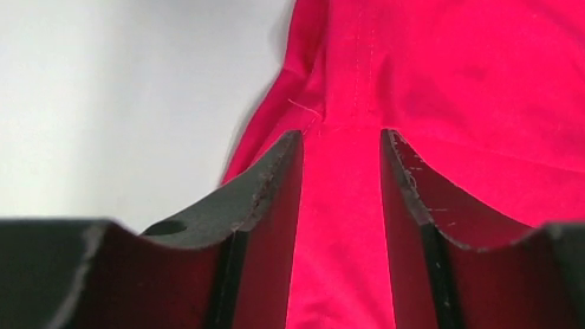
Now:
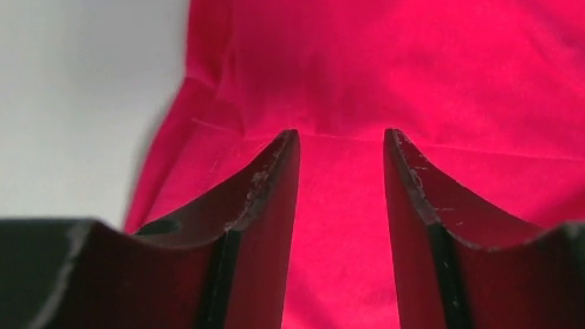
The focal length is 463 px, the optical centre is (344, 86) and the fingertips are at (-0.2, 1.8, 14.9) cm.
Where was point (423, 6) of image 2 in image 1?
[479, 27]
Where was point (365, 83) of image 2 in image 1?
[427, 87]
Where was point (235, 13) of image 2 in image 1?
[328, 21]
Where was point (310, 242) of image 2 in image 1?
[367, 225]
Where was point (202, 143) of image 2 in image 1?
[291, 122]
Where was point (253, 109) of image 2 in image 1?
[334, 99]
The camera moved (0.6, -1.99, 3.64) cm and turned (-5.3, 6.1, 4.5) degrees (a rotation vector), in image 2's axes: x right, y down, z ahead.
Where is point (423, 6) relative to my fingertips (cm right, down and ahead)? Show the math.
Same point in image 1: (479, 27)
Lens distortion: small
Corrected for the turn = (479, 27) rotated by (5.3, -6.1, -4.5) degrees = (422, -24)
Shift in y = -24 - 6 = -30 px
Pixels from centre = -24 - 86 = -110 px
Depth = (focal length × move down - pixels from centre × move ahead) / shift = (463 × (-1.99) - (-110) × 3.64) / (-30) = (-921.37 - (-400.4)) / (-30) = -520.97 / (-30) = 17.4 cm
Right of the camera = (x - centre x) × depth / focal length = (423 - 344) × 17.4 / 463 = 3.0 cm
Down from the camera = (y - centre y) × depth / focal length = (6 - 86) × 17.4 / 463 = -3.0 cm
Offset = (right, down, depth) - fingertips = (3.0, -3.0, 17.4) - (-0.2, 1.8, 14.9) = (3.2, -4.8, 2.5) cm
Between the fingers? no
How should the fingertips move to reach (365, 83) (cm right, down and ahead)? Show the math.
Same point in image 1: (427, 87)
Lens distortion: small
Corrected for the turn = (427, 87) rotated by (5.3, -6.1, -4.5) degrees = (375, 40)
Shift in y = 40 - 83 = -43 px
Pixels from centre = 40 - 86 = -46 px
Depth = (focal length × move down - pixels from centre × move ahead) / shift = (463 × (-1.99) - (-46) × 3.64) / (-43) = (-921.37 - (-167.44)) / (-43) = -753.93 / (-43) = 17.5 cm
Right of the camera = (x - centre x) × depth / focal length = (365 - 344) × 17.5 / 463 = 0.8 cm
Down from the camera = (y - centre y) × depth / focal length = (83 - 86) × 17.5 / 463 = -0.1 cm
Offset = (right, down, depth) - fingertips = (0.8, -0.1, 17.5) - (-0.2, 1.8, 14.9) = (1.0, -1.9, 2.6) cm
Between the fingers? no
